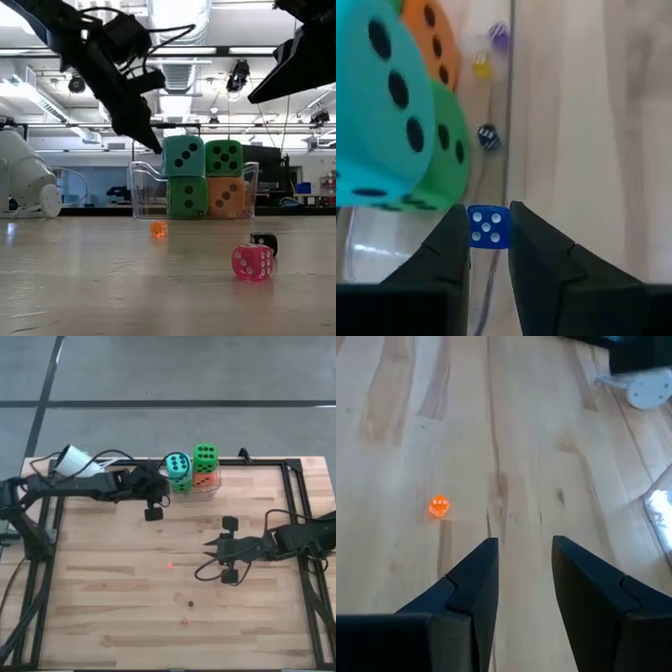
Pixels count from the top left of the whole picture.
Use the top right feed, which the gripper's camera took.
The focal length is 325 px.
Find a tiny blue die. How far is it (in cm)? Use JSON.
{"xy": [486, 216], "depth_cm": 10.2}
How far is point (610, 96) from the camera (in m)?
0.23
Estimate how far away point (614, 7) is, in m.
0.25
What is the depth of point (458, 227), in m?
0.09
